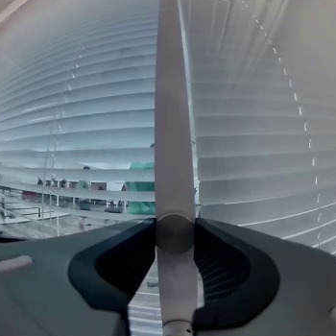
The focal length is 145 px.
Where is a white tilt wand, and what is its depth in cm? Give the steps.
Position in the image: (171, 96)
Edges: (155, 173), (193, 172)
Size in the image = √((193 - 155)² + (173 - 172)²) = 38 px
Actual size ≈ 2.7 cm
Distance from the camera = focal length × actual size / size in the image = 145 × 2.7 / 38 = 10.3 cm
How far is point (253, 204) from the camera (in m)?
0.14
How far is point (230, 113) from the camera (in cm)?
16.3
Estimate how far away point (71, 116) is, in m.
0.18
